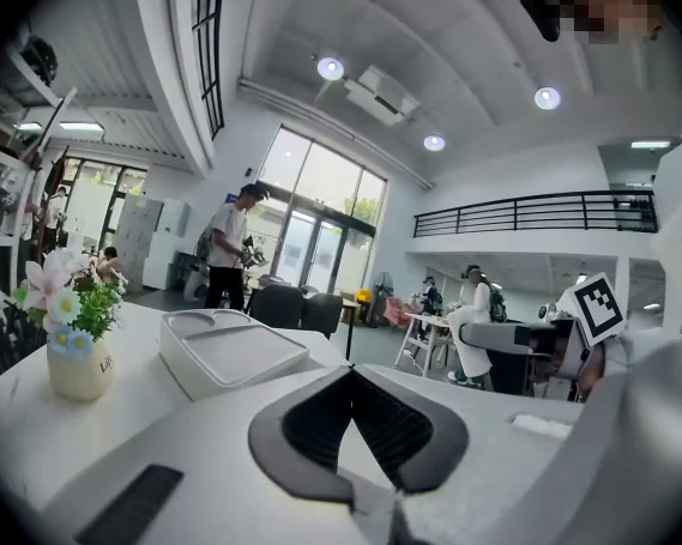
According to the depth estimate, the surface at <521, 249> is 8.9 feet from the camera.
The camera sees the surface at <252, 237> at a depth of 11.9 feet.
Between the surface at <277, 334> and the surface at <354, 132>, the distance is 17.3 feet.
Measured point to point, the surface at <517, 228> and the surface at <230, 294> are 17.4 feet apart.
